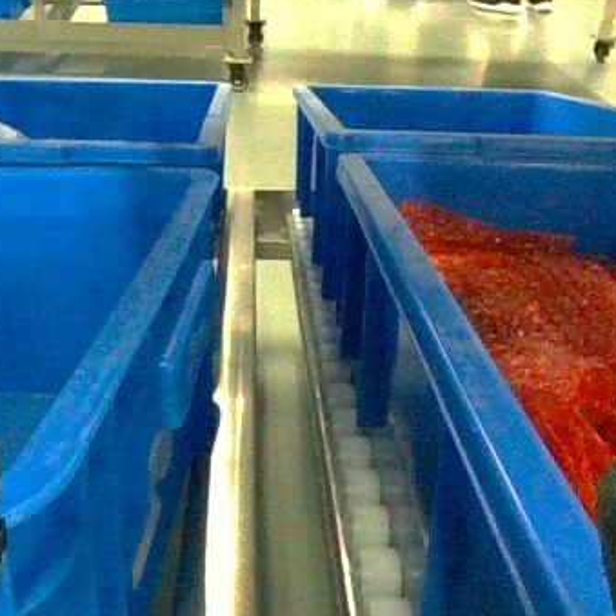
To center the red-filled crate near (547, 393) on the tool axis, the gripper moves 13.8 cm right and 14.6 cm down.
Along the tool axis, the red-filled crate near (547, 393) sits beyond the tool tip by 20.6 cm.
